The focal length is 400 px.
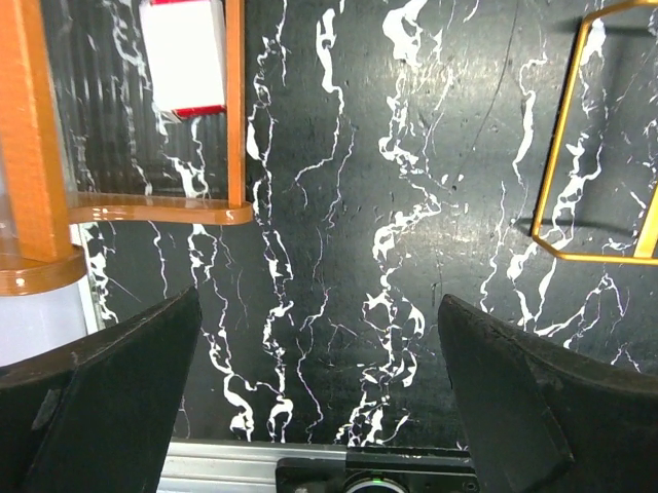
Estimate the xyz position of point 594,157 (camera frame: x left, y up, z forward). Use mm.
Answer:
(-196, 66, 286)

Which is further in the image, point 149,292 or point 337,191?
point 149,292

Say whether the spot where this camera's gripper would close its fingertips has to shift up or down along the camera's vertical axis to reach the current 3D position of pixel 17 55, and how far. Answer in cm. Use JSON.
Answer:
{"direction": "up", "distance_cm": 8.7}

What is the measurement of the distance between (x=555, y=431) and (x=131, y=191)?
12.75 inches

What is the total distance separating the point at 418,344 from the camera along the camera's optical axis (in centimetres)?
34.4

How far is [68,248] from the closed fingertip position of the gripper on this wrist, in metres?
0.106

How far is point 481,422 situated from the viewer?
0.350ft

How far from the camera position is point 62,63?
29.2 centimetres

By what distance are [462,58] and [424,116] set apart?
45mm

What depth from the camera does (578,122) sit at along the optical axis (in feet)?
0.917

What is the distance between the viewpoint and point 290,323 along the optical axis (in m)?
0.347

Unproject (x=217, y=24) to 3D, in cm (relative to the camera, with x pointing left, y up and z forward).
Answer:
(6.8, 14.7, 26.0)

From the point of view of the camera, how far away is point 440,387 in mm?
355

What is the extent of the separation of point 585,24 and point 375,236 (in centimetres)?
19.6

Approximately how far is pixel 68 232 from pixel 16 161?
0.032 meters

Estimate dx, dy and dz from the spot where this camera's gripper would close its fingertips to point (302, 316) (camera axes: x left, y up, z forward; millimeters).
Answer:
(14, -39, 195)

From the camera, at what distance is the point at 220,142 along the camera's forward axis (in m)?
0.301

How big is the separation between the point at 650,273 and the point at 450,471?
9.75 inches

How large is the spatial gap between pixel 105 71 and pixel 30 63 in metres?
0.172

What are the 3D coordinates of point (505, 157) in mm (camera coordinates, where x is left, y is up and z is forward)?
(-133, 66, 291)

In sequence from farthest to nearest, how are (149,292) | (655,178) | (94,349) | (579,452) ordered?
(149,292) → (655,178) → (94,349) → (579,452)

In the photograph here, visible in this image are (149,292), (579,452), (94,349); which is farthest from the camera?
(149,292)

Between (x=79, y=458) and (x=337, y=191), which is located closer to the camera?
(x=79, y=458)

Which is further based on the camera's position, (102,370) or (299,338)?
(299,338)

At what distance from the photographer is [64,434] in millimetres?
72

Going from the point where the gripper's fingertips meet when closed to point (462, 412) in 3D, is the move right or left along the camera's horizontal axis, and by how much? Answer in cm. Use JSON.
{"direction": "right", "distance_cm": 4.5}

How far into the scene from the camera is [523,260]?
31.4 centimetres
